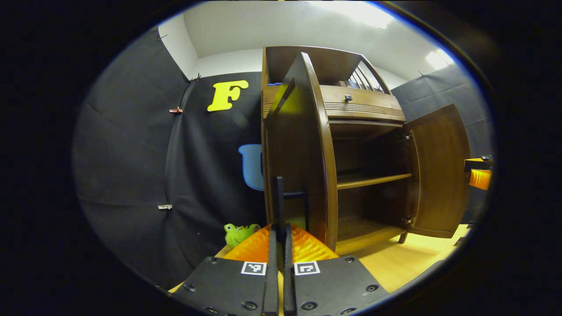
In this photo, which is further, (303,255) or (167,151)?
(167,151)

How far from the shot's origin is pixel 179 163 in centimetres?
72.8

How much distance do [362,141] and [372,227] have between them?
55.5 centimetres

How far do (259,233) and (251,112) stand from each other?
910 mm

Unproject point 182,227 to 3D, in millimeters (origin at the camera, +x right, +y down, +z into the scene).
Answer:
(-621, 492, 637)

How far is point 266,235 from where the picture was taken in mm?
105

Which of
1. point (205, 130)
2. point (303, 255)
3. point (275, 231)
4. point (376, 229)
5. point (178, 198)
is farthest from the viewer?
point (205, 130)

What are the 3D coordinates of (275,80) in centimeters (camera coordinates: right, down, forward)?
(-3.0, -63.2, 84.2)

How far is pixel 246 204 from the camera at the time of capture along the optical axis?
0.802 m

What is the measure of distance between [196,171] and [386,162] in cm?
107.9

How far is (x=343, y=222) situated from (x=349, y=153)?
0.455m

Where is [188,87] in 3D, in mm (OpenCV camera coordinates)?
(-785, -707, 859)

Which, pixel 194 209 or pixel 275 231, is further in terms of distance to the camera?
pixel 194 209

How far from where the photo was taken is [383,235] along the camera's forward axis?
399 mm

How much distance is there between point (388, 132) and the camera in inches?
19.35

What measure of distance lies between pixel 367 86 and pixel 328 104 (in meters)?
0.528

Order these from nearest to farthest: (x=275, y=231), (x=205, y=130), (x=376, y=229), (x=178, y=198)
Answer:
(x=275, y=231), (x=376, y=229), (x=178, y=198), (x=205, y=130)

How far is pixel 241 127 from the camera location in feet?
2.824

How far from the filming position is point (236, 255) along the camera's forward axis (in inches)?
2.80

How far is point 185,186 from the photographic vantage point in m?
0.715

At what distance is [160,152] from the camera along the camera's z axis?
600mm

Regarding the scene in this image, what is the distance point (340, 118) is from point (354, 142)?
16.22 inches
